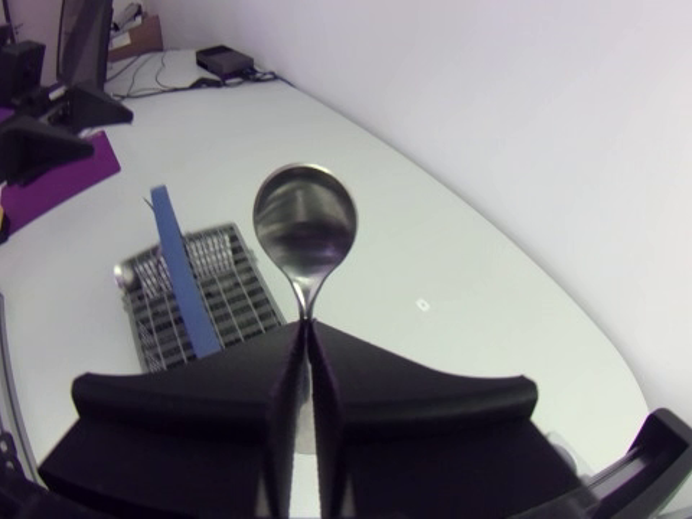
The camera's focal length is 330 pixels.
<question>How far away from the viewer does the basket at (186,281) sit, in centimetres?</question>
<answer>20.4</answer>
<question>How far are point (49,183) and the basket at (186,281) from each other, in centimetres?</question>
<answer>67.7</answer>
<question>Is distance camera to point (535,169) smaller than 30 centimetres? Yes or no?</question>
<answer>no</answer>
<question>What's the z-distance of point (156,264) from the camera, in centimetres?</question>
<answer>31.5</answer>
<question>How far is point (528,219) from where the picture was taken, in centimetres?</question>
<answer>56.5</answer>
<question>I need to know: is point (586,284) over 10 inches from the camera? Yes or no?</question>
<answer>yes</answer>
